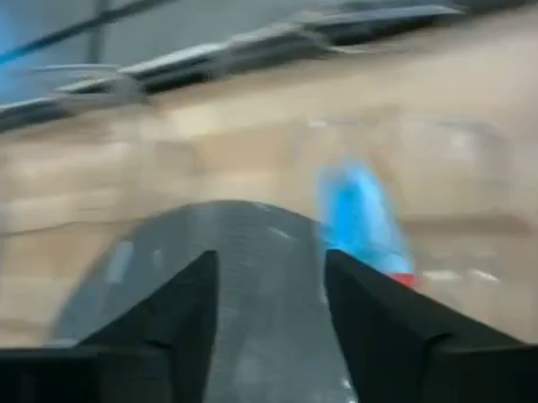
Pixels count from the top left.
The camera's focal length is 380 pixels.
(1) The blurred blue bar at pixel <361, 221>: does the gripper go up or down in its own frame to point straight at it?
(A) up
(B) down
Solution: B
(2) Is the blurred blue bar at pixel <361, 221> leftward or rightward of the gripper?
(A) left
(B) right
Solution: B
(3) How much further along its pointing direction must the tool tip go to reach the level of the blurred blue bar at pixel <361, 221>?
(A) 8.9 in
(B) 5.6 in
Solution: B
